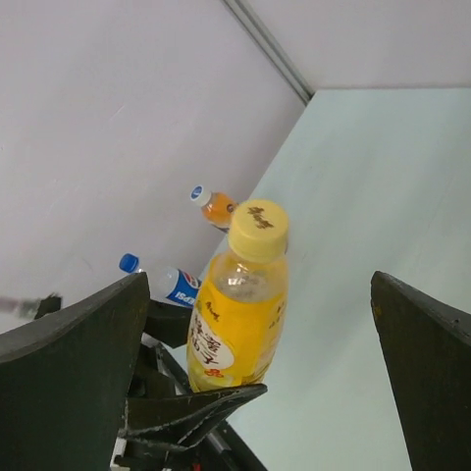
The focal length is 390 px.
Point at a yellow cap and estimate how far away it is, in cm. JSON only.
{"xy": [258, 233], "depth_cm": 20.1}
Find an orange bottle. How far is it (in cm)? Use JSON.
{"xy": [216, 205], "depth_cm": 62.9}
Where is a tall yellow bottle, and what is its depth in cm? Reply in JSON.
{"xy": [238, 314], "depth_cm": 23.4}
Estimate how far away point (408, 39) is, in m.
0.642
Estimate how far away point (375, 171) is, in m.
0.701
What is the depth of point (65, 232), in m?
0.739
